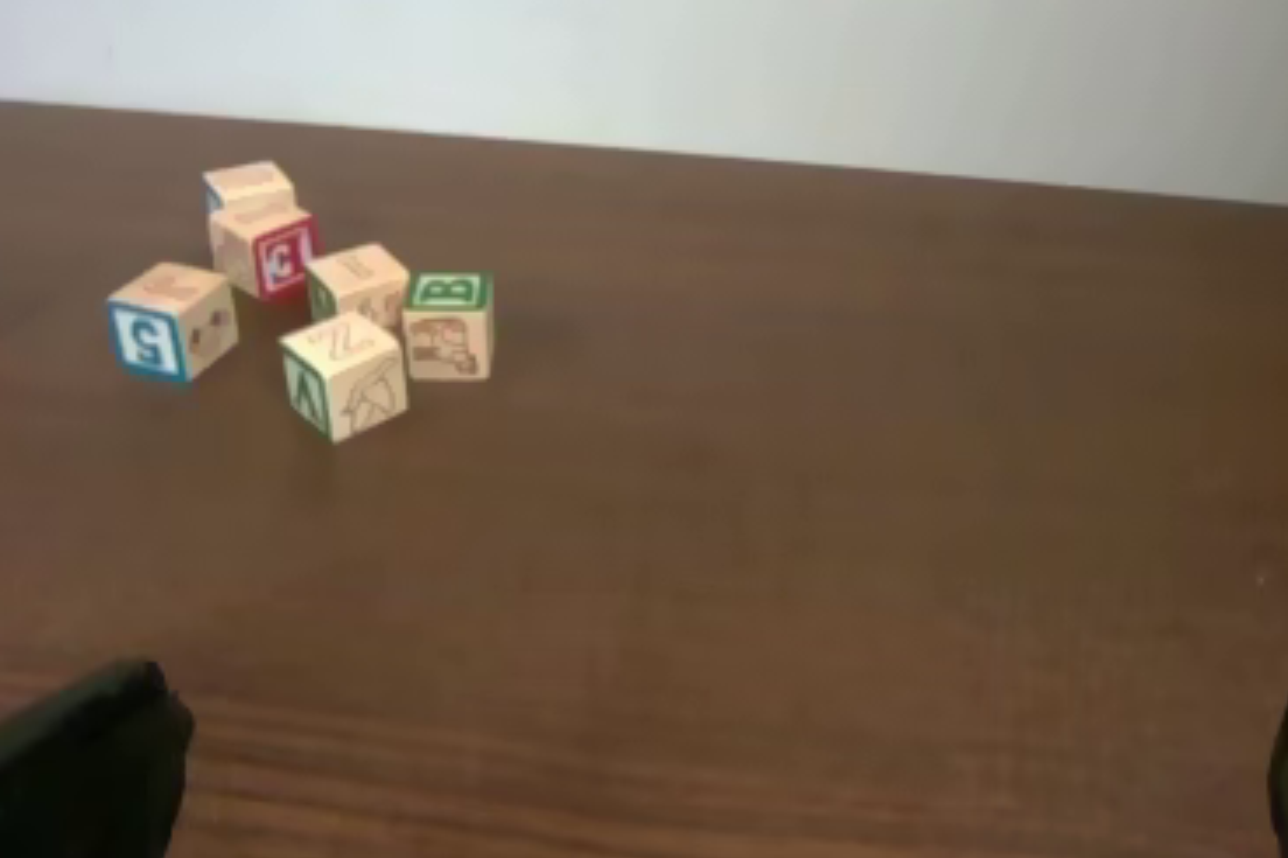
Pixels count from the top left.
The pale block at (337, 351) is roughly 4.0 centimetres across.
